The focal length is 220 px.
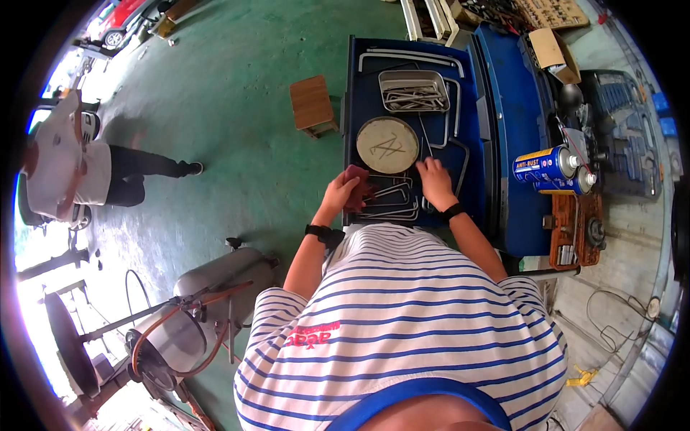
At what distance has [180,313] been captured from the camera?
0.58m

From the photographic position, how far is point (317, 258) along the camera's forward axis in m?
0.45

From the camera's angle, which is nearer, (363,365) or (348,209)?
(363,365)

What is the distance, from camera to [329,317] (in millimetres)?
207

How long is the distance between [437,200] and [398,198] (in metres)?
0.14

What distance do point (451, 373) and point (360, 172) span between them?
1.532ft

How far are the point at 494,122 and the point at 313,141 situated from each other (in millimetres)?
1099

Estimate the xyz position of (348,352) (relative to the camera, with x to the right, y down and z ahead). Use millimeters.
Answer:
(-3, 104, 170)

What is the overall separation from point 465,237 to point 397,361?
0.33 m

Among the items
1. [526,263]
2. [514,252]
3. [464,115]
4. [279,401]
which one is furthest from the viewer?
[526,263]

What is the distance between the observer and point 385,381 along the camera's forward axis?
14.3 centimetres

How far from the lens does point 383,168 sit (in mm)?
587

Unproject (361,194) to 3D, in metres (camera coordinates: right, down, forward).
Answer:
(0.023, -0.090, 0.530)

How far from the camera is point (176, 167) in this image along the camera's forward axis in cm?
129.5

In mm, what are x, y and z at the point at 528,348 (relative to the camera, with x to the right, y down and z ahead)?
(177, 117, 144)

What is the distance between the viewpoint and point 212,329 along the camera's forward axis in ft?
2.48

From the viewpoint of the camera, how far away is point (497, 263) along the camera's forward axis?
1.209 feet

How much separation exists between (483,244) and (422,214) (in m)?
0.24

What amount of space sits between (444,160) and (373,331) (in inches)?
22.22

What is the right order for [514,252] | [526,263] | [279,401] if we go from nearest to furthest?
[279,401], [514,252], [526,263]

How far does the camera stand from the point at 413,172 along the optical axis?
590mm

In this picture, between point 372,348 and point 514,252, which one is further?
point 514,252

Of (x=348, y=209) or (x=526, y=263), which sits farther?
(x=526, y=263)
